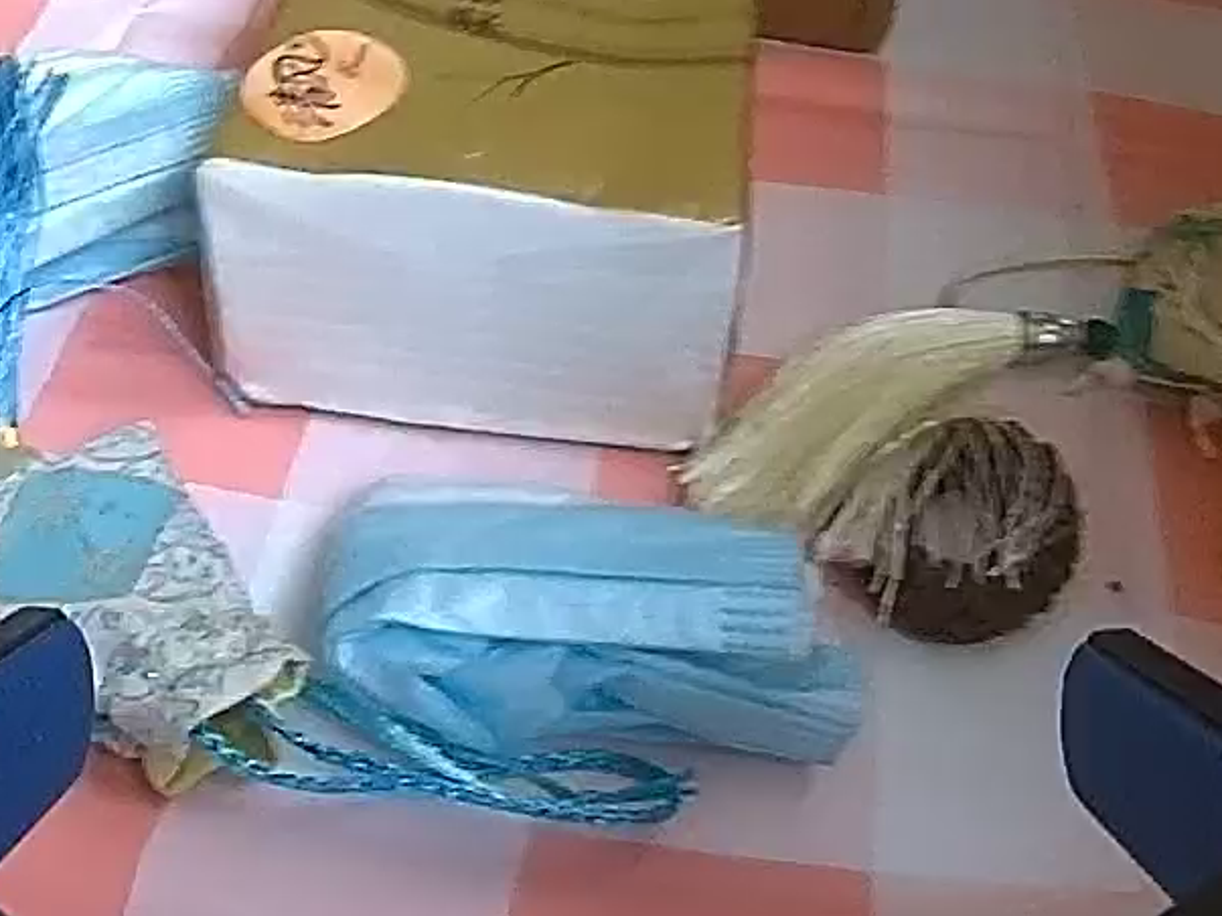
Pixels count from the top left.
If the robot picked up the blue brocade sachet, it would carry it to the cream tassel by moving it to the right in the frame.
Toward the blue brocade sachet, the cream tassel must move in the image in this vertical direction: down.
If the rough brown fibre ball were picked up and set down at the blue brocade sachet, it would have traveled across the image to the left.
